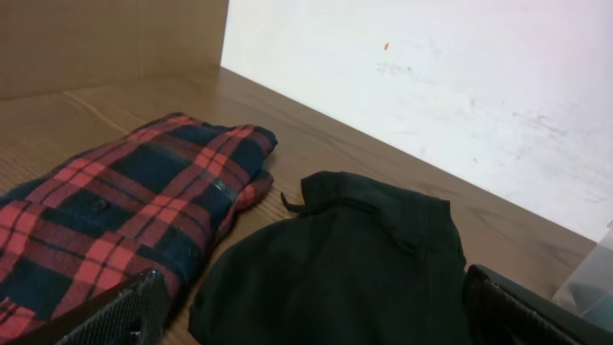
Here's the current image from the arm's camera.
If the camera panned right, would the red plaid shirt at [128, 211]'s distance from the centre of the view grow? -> yes
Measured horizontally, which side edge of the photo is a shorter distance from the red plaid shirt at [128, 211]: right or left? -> left
